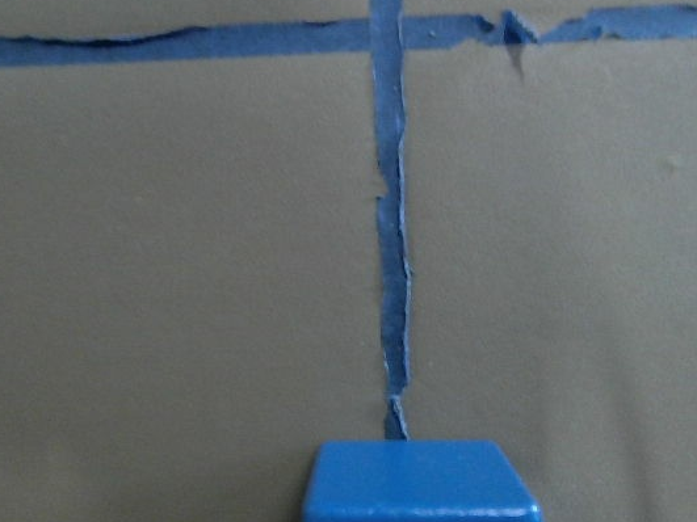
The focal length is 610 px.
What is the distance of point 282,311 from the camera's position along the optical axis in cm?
17.7

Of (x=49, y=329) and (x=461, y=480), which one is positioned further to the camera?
(x=49, y=329)

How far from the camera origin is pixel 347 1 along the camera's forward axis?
17.7cm

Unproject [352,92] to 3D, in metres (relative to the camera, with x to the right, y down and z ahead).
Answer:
(0.001, -0.050, 0.177)

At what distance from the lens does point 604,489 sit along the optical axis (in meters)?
0.17

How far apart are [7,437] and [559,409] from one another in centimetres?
16.1

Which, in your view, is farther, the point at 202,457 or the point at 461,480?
the point at 202,457

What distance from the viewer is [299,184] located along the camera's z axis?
0.582 ft

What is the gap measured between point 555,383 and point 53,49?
17.8 cm

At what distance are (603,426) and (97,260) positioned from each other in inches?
6.07

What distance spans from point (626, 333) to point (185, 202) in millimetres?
133

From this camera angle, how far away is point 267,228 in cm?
17.8

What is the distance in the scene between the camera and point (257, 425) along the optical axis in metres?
0.18

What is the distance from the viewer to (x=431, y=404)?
0.578ft

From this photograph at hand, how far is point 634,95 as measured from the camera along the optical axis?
0.17 meters

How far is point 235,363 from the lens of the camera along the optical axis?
0.18 metres

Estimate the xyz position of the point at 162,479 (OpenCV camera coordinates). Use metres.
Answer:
(-0.054, 0.064, 0.178)

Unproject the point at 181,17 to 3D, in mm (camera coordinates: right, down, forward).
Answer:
(-50, -73, 178)

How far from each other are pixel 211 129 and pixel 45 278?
6.6 cm

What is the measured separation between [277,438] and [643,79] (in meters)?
0.15

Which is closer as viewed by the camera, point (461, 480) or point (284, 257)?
point (461, 480)
